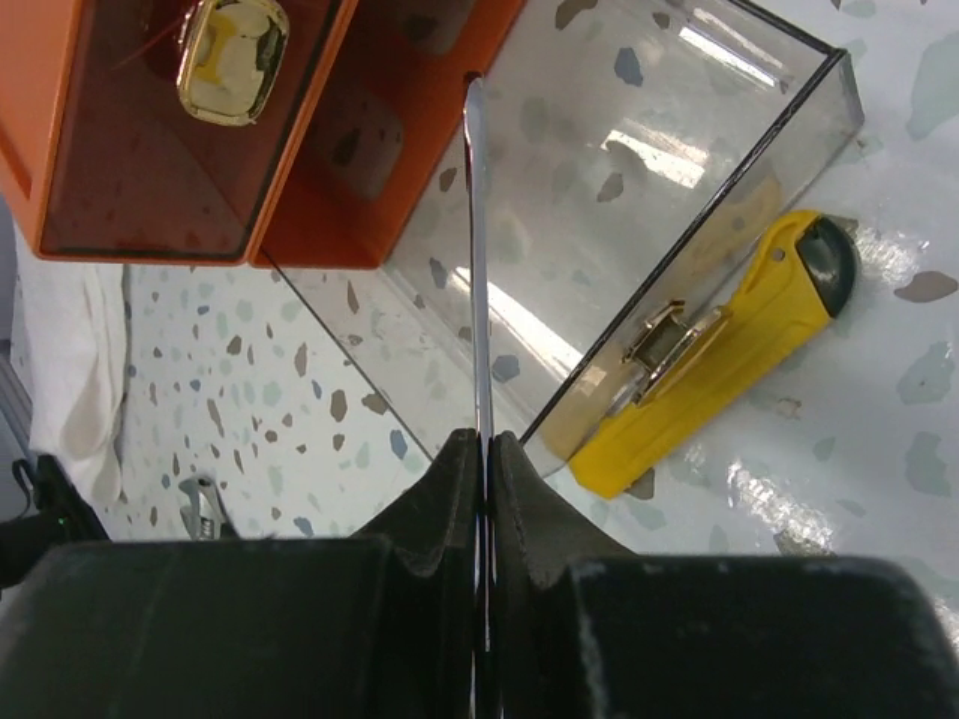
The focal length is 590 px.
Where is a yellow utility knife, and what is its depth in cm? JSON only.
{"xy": [640, 423], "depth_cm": 21.4}
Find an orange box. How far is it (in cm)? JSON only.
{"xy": [111, 176], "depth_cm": 18.2}
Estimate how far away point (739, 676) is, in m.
0.03
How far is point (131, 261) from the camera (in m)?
0.21
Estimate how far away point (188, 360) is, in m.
0.43
